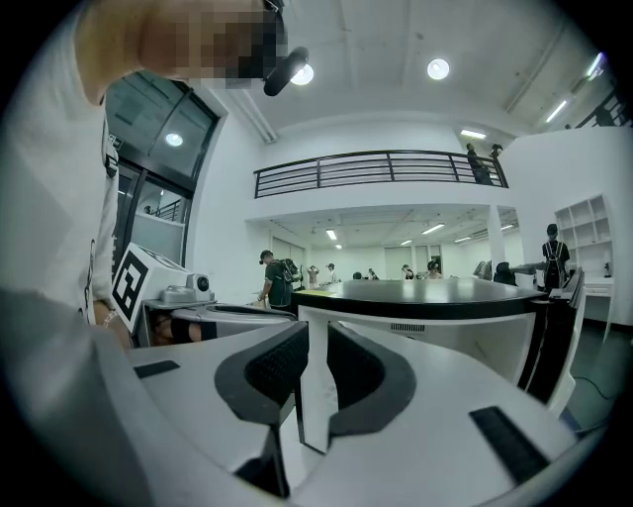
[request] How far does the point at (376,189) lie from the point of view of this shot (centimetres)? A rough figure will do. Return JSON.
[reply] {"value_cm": 259}
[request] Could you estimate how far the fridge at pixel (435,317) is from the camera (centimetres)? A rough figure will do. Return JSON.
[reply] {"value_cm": 16}
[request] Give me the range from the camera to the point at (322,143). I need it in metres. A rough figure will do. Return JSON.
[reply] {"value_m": 3.11}
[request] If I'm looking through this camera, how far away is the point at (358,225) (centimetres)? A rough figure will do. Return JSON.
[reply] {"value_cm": 392}
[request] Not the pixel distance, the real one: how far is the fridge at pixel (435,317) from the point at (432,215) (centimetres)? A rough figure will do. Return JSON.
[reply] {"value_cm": 397}
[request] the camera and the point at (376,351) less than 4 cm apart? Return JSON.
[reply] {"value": false}
